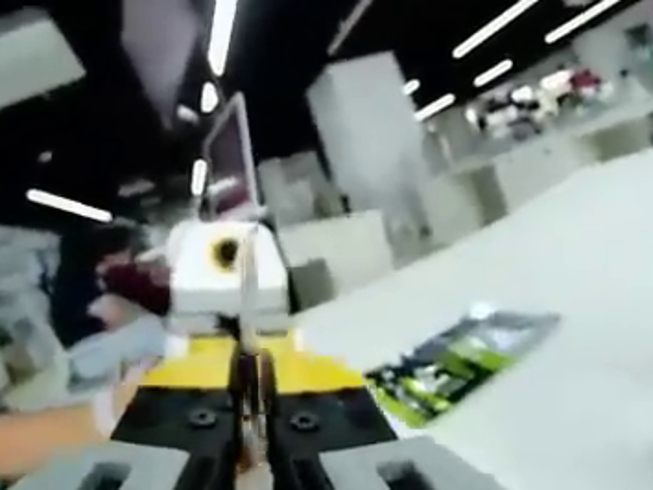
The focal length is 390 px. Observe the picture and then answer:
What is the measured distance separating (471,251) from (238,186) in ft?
1.568

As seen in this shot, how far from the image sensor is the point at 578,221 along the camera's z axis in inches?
20.76

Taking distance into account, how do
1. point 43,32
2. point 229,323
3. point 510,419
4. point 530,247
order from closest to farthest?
point 510,419, point 229,323, point 530,247, point 43,32

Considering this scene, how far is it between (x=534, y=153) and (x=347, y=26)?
255.8 cm

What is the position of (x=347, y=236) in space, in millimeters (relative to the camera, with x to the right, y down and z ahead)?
(119, -45, 2200)

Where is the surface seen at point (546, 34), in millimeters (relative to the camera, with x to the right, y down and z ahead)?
(3024, -2506, 3979)

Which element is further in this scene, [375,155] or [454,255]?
[375,155]

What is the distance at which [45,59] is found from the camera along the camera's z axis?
2122 mm

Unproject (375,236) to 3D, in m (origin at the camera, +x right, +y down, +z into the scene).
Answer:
(0.280, -0.043, 2.241)

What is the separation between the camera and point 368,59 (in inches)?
178.68

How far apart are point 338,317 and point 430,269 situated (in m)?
0.185

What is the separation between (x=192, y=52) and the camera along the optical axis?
26.28 inches

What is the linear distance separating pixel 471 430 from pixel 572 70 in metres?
5.280

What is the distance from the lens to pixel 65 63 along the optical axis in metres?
2.265

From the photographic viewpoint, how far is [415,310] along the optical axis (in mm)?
481

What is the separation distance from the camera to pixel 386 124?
4.501 meters

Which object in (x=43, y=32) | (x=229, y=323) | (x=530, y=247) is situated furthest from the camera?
(x=43, y=32)

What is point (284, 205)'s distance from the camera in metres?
5.324

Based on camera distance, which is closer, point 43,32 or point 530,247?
point 530,247

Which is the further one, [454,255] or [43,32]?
[43,32]

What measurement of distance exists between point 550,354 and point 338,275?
191.8cm

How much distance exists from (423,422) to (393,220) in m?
4.254

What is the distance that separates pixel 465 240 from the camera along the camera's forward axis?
744 mm
